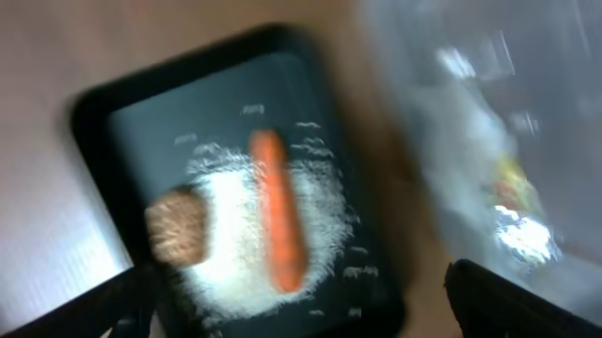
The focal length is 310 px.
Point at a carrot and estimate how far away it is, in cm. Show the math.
Location: (278, 211)
Edges: (265, 130), (292, 291)
Size in the image = √((292 - 265)² + (291 - 130)²) = 163 px
Physical size ≈ 13.4 cm
Depth = focal length × physical size / size in the image = 310 × 13.4 / 163 = 25.5 cm
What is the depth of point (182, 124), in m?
0.25
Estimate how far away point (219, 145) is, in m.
0.26
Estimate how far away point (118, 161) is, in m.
0.25
